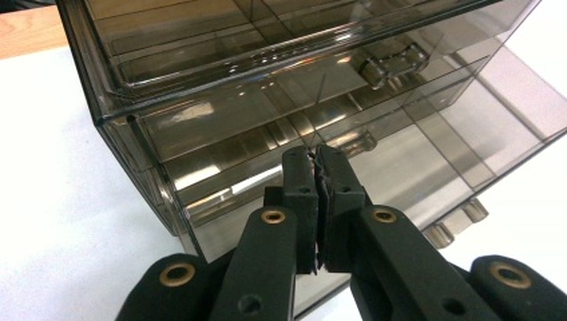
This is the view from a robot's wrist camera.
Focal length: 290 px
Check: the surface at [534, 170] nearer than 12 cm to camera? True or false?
False
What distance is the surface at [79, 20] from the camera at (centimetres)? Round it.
Around 10 cm.
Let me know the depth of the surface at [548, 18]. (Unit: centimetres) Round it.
Around 33 cm.
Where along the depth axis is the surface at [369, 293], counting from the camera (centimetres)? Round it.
The depth is 7 cm.
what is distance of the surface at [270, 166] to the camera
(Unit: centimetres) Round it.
19 cm.
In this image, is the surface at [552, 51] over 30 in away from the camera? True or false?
False
